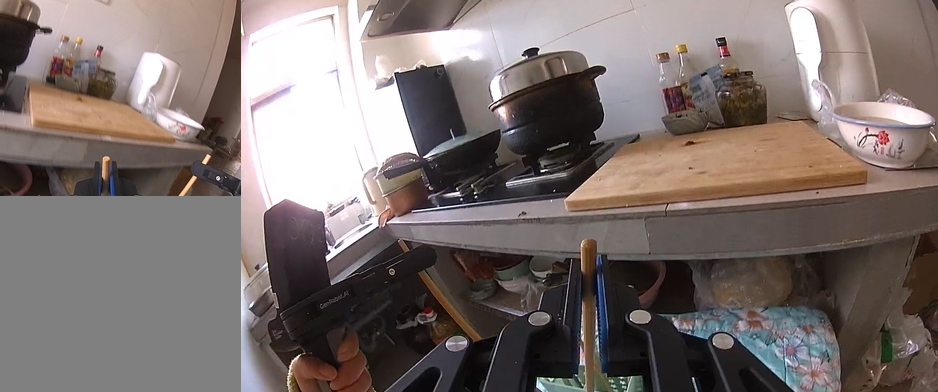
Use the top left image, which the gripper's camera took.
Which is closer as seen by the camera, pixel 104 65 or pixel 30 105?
pixel 30 105

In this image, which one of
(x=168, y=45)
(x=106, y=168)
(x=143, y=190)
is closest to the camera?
(x=106, y=168)

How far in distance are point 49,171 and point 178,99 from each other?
1058 millimetres

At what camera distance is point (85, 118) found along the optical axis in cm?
41.4

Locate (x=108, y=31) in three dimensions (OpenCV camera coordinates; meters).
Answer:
(-0.059, -0.362, 0.896)

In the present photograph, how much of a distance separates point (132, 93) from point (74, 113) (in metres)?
0.51

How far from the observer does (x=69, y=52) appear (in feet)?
2.58

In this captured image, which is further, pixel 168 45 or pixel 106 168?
pixel 168 45

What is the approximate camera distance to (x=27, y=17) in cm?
41.4

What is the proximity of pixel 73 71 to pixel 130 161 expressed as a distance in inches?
19.04

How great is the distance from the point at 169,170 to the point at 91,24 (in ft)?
2.58

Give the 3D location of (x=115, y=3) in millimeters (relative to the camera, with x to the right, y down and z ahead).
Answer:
(-16, -529, 867)

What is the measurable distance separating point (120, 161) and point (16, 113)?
279 millimetres

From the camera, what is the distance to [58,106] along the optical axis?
42.3 centimetres

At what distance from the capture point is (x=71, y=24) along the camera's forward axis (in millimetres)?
795

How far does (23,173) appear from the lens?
56.1 centimetres

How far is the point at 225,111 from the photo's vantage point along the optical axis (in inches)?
165.33

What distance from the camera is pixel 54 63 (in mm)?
767

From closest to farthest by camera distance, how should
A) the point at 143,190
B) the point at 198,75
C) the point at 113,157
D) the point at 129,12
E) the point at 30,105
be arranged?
the point at 30,105, the point at 113,157, the point at 143,190, the point at 129,12, the point at 198,75

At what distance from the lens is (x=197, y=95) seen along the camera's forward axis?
1.42 meters

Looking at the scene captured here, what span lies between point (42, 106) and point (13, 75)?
0.43m

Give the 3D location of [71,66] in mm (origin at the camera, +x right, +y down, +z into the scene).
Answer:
(-221, -148, 763)

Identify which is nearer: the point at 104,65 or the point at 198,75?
the point at 104,65
